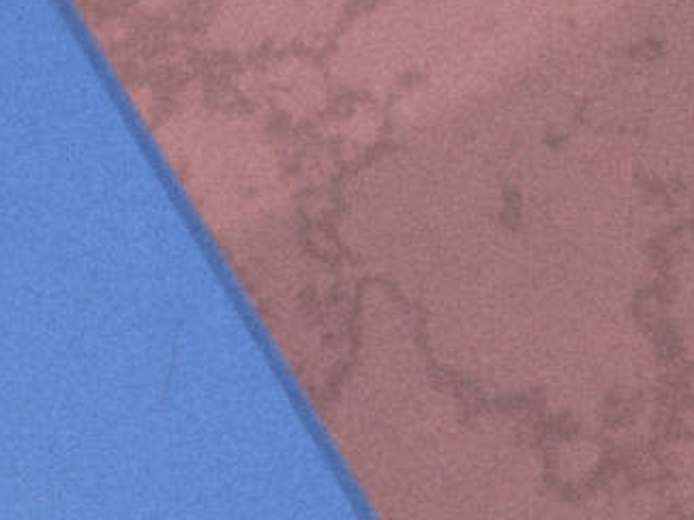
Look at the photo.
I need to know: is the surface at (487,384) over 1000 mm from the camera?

no

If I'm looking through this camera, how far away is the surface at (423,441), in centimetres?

approx. 82 cm

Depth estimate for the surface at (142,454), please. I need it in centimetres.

approx. 21 cm

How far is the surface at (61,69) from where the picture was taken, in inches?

approx. 8 in

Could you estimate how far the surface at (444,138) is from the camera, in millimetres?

approx. 819 mm

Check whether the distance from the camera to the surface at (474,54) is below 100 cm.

yes

